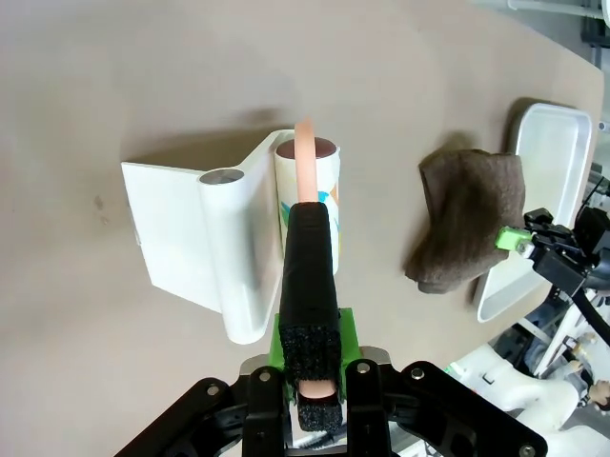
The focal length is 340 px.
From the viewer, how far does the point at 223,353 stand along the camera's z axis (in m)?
0.326

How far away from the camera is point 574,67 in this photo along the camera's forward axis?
1.327 feet

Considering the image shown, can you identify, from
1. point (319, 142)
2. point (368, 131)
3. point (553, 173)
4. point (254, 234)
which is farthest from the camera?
point (553, 173)

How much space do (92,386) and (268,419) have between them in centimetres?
28.4

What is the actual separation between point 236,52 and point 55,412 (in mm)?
378

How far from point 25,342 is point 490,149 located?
53.8 cm

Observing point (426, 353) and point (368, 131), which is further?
point (426, 353)

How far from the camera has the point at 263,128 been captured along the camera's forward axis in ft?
0.799

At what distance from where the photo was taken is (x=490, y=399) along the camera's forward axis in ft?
2.397

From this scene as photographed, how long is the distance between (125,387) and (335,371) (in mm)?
277

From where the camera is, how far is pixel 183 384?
32.0cm

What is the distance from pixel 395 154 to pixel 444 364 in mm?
455

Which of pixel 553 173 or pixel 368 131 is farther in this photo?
pixel 553 173

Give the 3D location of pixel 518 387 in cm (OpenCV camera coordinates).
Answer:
(51.1, 34.9, 69.3)

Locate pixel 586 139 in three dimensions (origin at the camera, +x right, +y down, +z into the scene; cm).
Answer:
(51.9, -20.2, 48.0)

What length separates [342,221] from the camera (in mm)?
319

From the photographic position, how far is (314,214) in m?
0.160

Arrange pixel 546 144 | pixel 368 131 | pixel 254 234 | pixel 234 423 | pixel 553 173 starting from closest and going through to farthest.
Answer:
1. pixel 234 423
2. pixel 254 234
3. pixel 368 131
4. pixel 546 144
5. pixel 553 173

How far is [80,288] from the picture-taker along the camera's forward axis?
228 millimetres

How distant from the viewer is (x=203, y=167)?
0.236 meters

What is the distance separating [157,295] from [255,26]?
0.728 feet

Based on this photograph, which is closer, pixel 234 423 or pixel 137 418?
pixel 234 423

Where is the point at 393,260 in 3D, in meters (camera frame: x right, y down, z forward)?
(0.091, 0.015, 0.378)
